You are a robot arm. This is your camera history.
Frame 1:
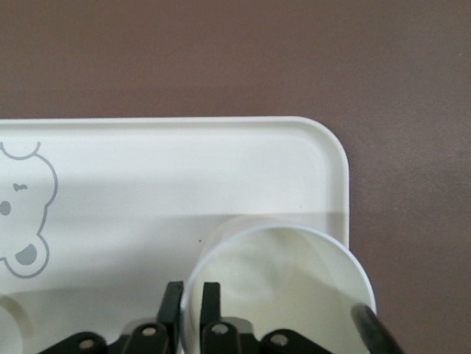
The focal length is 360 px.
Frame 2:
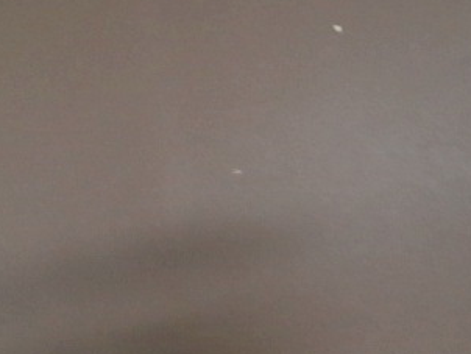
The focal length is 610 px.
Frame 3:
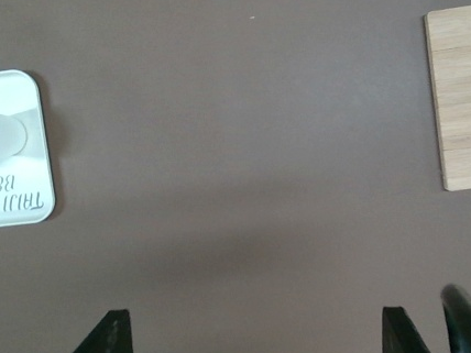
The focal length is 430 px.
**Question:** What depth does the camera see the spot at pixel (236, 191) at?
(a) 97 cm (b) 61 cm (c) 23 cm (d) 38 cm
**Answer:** (b)

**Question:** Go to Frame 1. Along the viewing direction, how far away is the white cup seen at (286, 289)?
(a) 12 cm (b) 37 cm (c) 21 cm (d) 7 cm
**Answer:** (c)

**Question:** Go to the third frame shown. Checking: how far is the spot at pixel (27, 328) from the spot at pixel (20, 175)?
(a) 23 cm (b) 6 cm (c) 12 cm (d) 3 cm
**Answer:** (a)

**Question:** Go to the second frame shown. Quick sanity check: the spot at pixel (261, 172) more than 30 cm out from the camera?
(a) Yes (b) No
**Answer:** (a)

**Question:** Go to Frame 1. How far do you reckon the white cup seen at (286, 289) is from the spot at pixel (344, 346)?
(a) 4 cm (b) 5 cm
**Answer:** (b)

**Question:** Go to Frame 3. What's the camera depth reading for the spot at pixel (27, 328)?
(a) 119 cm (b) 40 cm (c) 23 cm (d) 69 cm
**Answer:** (d)

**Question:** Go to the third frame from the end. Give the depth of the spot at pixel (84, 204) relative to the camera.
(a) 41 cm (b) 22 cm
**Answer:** (b)

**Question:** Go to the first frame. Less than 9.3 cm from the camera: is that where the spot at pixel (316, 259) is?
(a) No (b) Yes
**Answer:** (a)

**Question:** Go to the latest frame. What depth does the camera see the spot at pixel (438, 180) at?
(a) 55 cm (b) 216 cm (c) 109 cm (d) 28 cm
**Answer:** (a)

